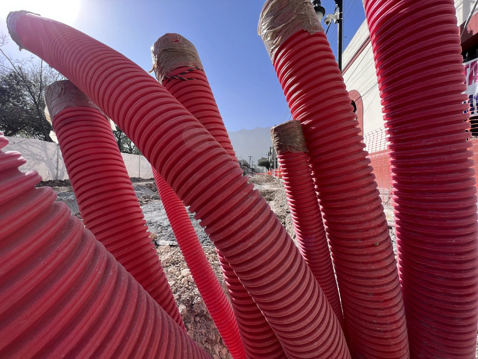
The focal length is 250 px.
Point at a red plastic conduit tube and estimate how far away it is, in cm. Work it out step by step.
Location: (106, 189)
Endpoints: (56, 82), (184, 329)
Span in pixels = sqrt((184 - 56)**2 + (329 - 82)**2) = 278 px
Actual span ~ 80.0 cm
Distance from the camera = focal length * actual span / span in pixels = 250 * 80.0 / 278 = 71.9 cm
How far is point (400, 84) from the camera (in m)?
0.64
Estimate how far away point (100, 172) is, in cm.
71.9
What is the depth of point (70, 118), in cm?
73.7
